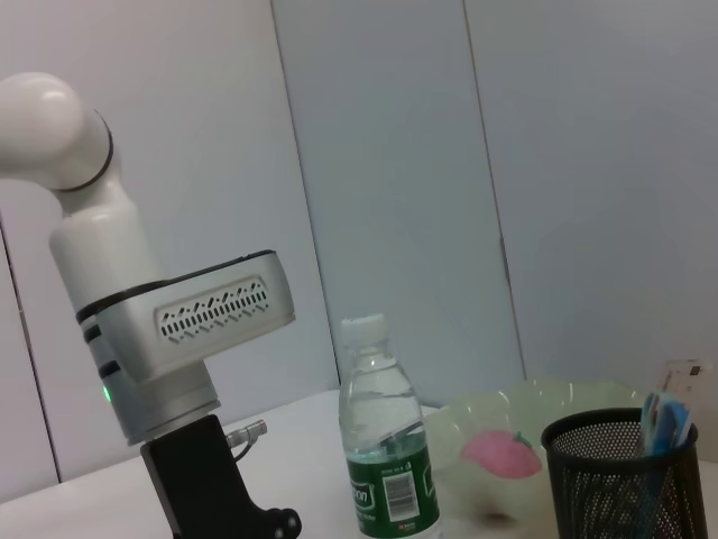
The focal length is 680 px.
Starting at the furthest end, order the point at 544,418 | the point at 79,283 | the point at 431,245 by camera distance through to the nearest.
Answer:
the point at 431,245 > the point at 544,418 > the point at 79,283

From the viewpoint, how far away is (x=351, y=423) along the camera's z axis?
47.2 cm

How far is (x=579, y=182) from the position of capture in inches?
24.01

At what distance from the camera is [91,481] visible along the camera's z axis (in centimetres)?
81.3

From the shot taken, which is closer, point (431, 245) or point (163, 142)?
point (431, 245)

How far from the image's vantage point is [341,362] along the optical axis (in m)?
1.046

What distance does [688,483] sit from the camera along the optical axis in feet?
1.121

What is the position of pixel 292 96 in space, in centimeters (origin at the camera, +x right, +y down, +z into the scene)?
(-11.0, -26.0, 101.0)

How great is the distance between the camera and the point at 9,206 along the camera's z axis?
0.812 meters

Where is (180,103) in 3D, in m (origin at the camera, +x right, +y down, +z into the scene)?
(-0.253, -0.227, 0.929)

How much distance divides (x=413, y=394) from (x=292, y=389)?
54.9cm

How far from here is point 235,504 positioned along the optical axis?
1.374 feet

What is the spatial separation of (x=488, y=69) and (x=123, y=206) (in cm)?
40.1

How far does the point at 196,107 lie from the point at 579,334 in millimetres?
600

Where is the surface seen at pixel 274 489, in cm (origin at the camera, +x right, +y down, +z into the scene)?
(-9.2, 21.8, 68.4)

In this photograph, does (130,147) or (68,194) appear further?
(130,147)

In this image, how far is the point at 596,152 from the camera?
0.589m

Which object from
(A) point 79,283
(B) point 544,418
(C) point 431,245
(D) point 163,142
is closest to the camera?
(A) point 79,283

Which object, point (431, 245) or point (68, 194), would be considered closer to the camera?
point (68, 194)

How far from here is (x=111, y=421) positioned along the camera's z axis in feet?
2.866

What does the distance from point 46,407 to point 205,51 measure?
0.513 metres

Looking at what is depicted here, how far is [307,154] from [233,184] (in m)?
0.119

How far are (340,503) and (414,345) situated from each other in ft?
0.950
